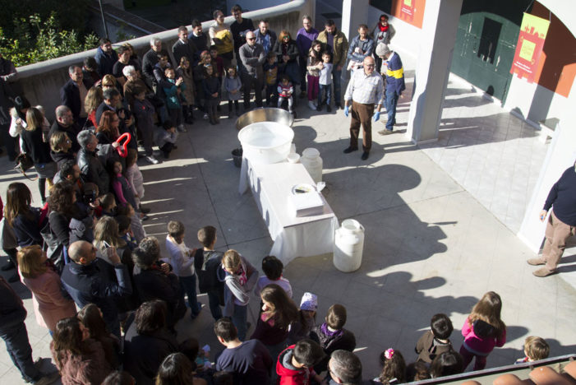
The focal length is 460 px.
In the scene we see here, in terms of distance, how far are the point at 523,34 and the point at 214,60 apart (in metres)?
6.03

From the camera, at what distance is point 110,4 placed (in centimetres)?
1648

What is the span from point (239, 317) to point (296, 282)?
133 centimetres

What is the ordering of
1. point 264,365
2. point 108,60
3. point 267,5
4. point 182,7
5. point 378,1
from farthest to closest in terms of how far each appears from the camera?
point 182,7, point 267,5, point 378,1, point 108,60, point 264,365

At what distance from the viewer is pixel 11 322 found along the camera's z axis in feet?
14.2

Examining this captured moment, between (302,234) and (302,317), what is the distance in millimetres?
1796

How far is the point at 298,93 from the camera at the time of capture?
35.9 ft

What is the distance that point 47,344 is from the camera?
5.32 meters

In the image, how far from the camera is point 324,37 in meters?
9.81

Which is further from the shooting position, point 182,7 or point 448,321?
point 182,7

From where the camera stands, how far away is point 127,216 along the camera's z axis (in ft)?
17.3

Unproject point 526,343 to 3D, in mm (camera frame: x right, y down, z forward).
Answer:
(2117, 1340, 4125)

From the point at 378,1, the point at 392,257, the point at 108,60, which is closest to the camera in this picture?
the point at 392,257

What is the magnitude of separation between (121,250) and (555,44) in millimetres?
8611

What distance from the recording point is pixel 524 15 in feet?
28.7

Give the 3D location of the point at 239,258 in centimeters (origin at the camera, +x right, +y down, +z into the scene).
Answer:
(-48, 66, 460)

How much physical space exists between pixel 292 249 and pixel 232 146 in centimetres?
351

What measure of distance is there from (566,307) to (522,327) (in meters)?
0.76

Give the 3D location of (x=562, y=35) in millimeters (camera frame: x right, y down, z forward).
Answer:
(5094, -2906, 8617)

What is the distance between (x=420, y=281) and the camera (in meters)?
6.12

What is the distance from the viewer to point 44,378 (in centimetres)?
486

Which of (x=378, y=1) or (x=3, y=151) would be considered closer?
(x=3, y=151)

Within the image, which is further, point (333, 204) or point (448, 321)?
point (333, 204)
